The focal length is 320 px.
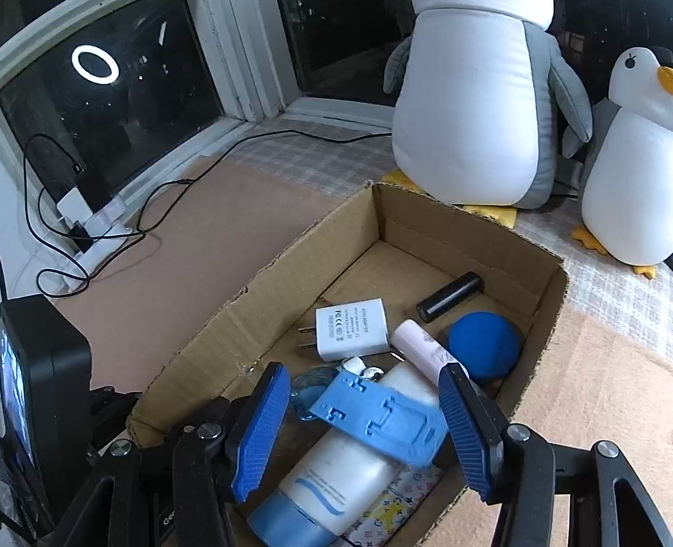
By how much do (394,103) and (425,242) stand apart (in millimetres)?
301

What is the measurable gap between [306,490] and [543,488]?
5.10 inches

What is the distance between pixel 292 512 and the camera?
0.131 meters

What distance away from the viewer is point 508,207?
0.932ft

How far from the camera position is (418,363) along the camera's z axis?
0.616ft

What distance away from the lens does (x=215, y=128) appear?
1.762 feet

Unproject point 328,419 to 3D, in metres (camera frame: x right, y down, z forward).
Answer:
(-0.005, 0.079, 0.162)

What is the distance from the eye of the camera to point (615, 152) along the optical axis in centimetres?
17.3

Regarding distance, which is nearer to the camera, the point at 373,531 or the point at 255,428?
the point at 255,428

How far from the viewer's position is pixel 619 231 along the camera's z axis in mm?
196

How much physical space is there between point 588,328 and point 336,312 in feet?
0.665

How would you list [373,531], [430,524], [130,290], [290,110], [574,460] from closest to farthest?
[574,460]
[430,524]
[373,531]
[130,290]
[290,110]

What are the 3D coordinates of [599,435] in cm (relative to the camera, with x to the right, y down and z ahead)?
(18.0, 11.2, 14.3)

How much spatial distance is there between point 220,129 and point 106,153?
22.2cm

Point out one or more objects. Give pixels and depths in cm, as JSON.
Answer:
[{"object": "blue-capped tube", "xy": [331, 481], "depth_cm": 14.2}]

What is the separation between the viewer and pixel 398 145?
0.311 meters

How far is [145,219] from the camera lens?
0.422 m

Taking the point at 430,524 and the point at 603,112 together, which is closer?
the point at 430,524
